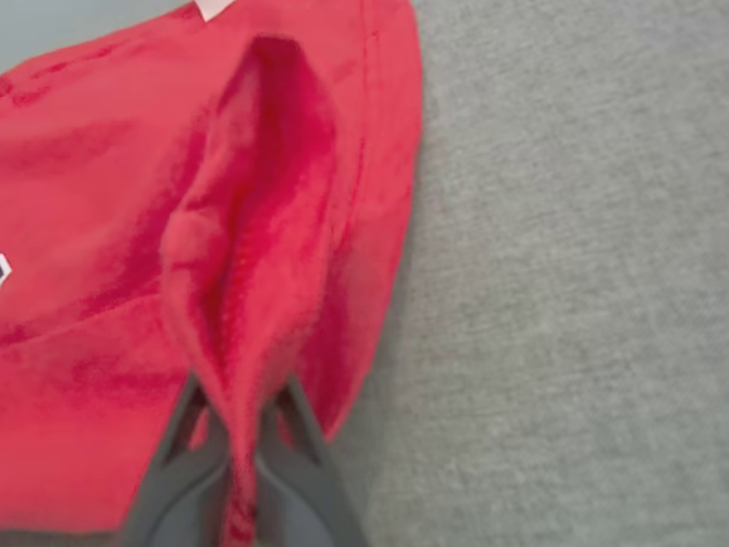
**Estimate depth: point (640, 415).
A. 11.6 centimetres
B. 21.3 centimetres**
A

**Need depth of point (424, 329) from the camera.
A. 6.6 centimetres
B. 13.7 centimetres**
B

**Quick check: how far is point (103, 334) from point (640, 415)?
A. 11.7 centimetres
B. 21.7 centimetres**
A

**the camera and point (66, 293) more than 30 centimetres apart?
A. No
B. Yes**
A

